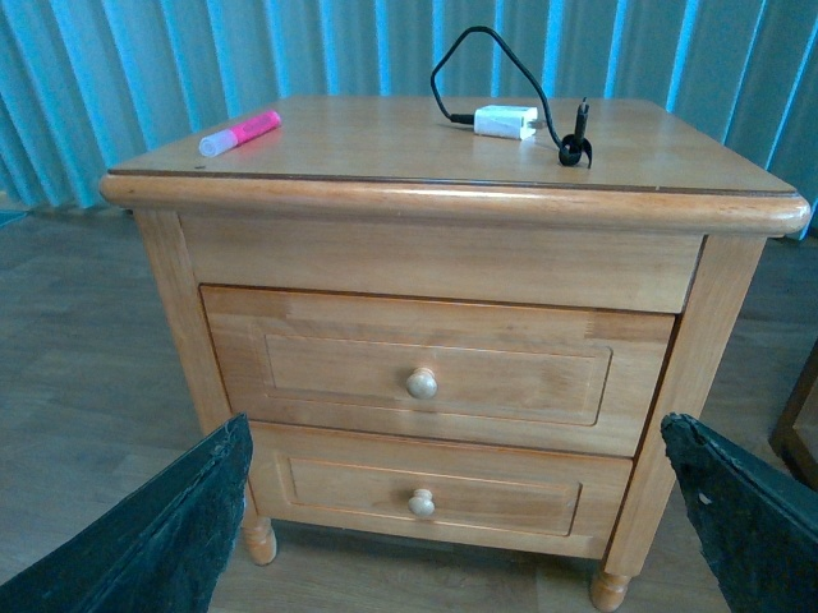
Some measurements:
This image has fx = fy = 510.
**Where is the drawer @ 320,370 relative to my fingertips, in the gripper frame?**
You'd move 3.4 in left, 7.7 in down and 11.1 in forward.

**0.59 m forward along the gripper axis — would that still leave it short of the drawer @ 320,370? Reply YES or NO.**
NO

